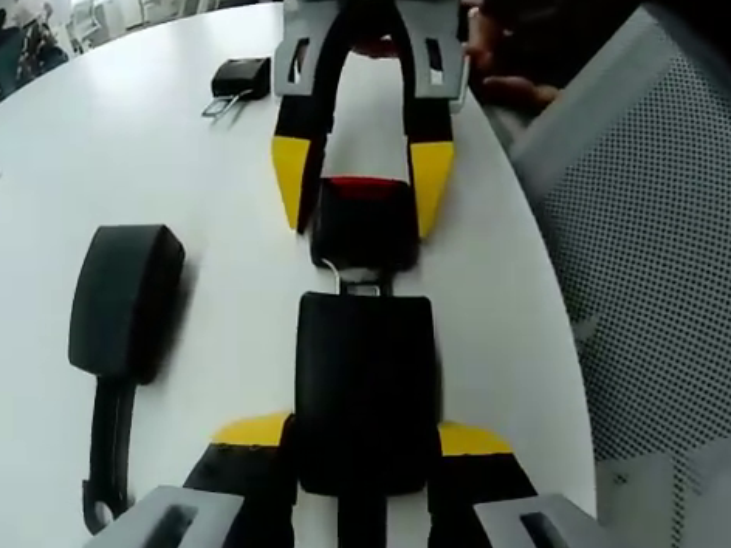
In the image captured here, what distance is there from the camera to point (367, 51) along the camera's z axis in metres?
0.172

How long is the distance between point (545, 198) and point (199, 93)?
0.316 m

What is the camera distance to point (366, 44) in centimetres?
16.5

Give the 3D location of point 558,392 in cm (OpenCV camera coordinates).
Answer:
(9.5, 5.9, 13.4)

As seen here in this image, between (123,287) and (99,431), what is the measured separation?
7.2 centimetres

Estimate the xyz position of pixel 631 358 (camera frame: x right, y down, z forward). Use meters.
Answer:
(0.158, 0.051, 0.143)

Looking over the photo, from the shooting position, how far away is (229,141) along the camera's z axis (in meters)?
0.208

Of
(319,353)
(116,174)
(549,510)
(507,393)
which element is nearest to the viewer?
(549,510)

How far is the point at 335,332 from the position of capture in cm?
10.9

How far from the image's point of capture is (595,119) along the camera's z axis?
0.548 feet

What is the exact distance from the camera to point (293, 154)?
0.150 meters

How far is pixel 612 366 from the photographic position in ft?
0.509

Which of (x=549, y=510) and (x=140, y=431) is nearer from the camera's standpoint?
(x=549, y=510)

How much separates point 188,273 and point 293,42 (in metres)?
0.134

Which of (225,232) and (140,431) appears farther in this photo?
(225,232)

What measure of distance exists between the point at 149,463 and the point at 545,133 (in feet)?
1.018

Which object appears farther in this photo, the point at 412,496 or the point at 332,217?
the point at 332,217

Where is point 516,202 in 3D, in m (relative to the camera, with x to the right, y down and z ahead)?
(0.099, -0.047, 0.195)

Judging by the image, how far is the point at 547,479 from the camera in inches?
4.44

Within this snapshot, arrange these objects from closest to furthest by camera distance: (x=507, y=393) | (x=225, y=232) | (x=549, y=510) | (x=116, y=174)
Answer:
(x=549, y=510), (x=507, y=393), (x=225, y=232), (x=116, y=174)

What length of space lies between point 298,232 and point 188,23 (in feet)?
1.820

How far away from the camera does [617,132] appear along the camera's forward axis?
15.5 centimetres

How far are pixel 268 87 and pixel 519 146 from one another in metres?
0.214
